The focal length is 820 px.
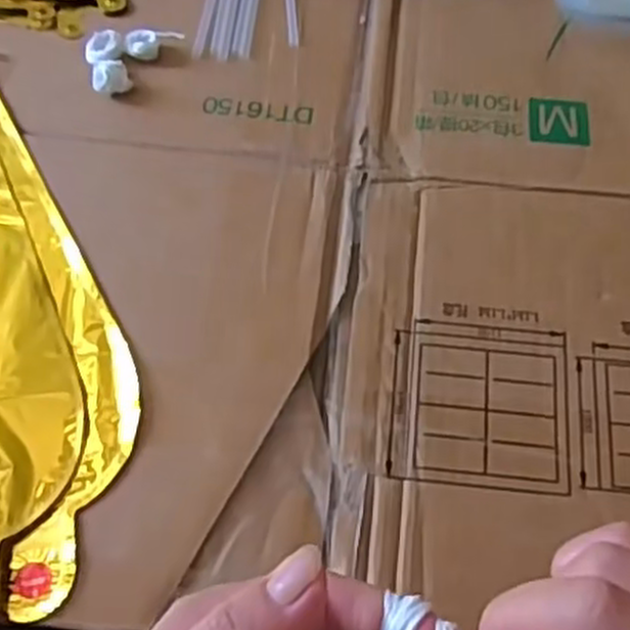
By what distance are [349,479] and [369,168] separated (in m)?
0.175

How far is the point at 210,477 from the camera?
369mm

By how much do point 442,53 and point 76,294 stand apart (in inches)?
10.24

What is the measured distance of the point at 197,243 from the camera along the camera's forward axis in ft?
1.402

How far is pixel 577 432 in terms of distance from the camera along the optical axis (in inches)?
14.93

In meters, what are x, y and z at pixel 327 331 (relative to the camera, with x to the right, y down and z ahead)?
(0.006, 0.008, 0.404)

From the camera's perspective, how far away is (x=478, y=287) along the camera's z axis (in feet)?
1.350

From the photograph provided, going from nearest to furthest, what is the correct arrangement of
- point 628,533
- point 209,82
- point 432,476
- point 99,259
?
point 628,533 → point 432,476 → point 99,259 → point 209,82

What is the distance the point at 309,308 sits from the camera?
1.345 feet

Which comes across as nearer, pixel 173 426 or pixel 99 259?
pixel 173 426

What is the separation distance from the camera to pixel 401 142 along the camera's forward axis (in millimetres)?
458

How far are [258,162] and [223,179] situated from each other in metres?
0.022

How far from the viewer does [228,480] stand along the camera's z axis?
0.369 metres

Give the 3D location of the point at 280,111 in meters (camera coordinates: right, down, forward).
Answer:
(-0.020, -0.118, 0.473)

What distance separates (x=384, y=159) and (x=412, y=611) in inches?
10.92

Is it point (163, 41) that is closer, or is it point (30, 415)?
point (30, 415)

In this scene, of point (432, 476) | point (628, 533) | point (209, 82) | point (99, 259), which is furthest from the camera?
point (209, 82)

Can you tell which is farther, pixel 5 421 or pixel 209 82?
pixel 209 82

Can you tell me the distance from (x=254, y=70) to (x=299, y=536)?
279mm

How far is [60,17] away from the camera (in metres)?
0.514

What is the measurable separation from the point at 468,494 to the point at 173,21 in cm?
34.9

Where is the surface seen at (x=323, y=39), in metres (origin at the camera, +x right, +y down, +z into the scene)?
(0.005, -0.171, 0.502)

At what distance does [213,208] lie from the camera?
0.438m
